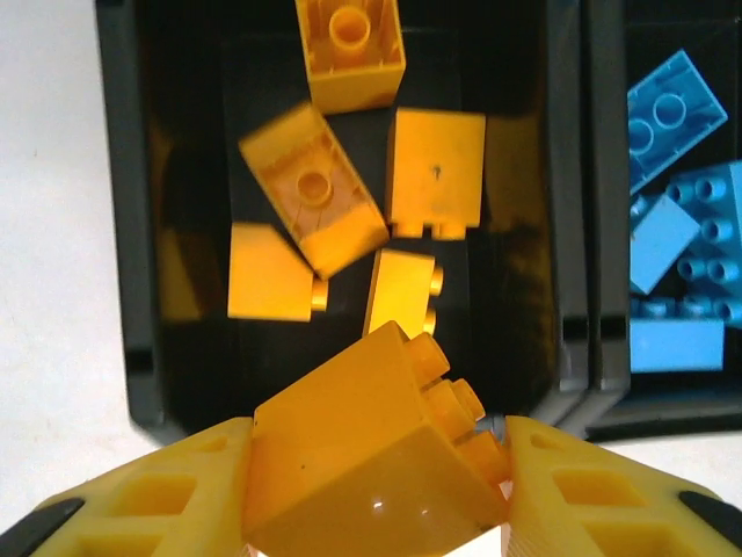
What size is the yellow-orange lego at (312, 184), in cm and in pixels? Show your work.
Actual size ≈ 5.9 cm
Edges: (273, 121), (357, 258)
Size in the image = sqrt((357 - 273)^2 + (258 - 121)^2) = 161 px
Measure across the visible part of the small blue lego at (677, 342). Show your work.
Actual size ≈ 2.8 cm
Edges: (676, 302), (678, 371)
Size in the image = sqrt((678 - 676)^2 + (371 - 302)^2) = 69 px
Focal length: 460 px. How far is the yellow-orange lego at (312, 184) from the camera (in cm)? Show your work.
Depth = focal length * actual size / size in the image = 460 * 5.9 / 161 = 16.9 cm
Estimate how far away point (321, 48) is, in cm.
15.1
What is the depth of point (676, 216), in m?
0.165
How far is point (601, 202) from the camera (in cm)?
11.7
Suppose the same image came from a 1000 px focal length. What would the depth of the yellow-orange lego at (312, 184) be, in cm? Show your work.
Depth = focal length * actual size / size in the image = 1000 * 5.9 / 161 = 36.6 cm
